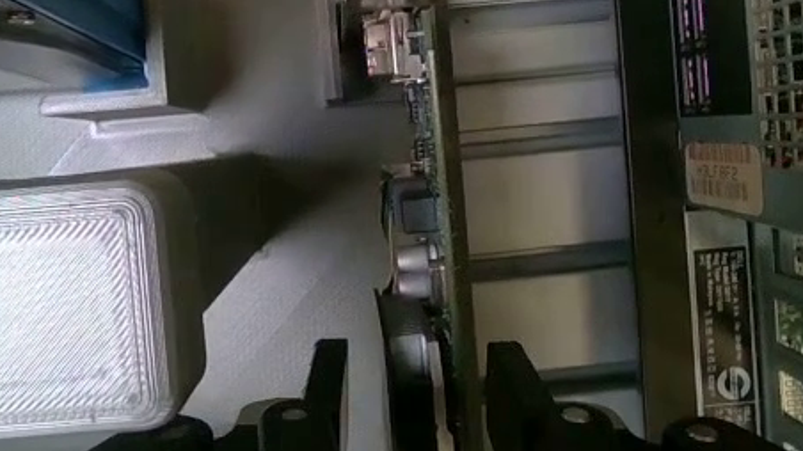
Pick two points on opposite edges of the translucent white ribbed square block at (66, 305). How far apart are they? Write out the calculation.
Actual size ≈ 2.8 cm
Opposite edges: (55, 178), (78, 431)
Size in pixels = √((78 - 55)² + (431 - 178)²) = 254 px
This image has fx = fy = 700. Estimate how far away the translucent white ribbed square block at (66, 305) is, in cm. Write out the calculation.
Depth = focal length × actual size / size in pixels = 700 × 2.8 / 254 = 7.7 cm
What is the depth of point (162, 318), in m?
0.077
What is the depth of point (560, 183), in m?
0.222
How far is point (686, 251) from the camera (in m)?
0.206
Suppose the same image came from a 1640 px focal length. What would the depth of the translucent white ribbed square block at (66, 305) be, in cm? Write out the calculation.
Depth = focal length × actual size / size in pixels = 1640 × 2.8 / 254 = 18.1 cm
